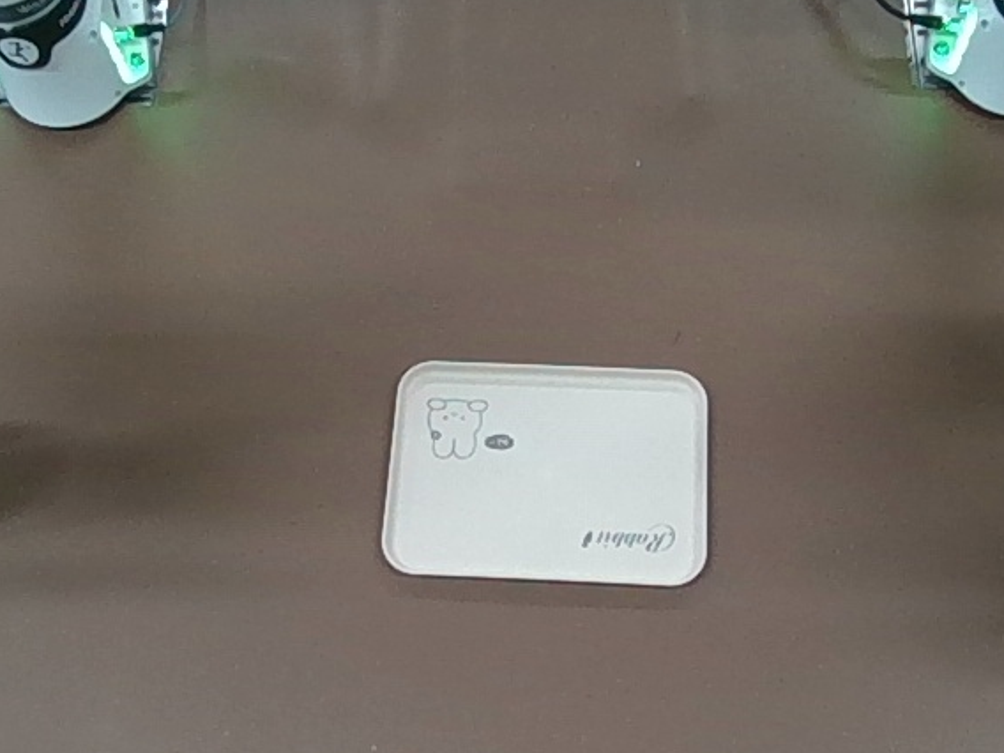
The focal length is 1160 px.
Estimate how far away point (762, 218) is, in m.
1.230
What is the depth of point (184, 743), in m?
1.048
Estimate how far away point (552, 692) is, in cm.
105.7
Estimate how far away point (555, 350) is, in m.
1.183
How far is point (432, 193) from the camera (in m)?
1.240
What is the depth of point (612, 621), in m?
1.076
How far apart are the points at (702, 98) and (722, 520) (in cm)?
48.6
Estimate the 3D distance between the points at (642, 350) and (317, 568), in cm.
39.0
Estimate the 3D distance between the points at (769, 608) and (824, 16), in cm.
69.5
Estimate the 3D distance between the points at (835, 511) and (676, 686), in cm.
22.9
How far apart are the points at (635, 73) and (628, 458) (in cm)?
45.3
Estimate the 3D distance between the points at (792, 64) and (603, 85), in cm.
21.5
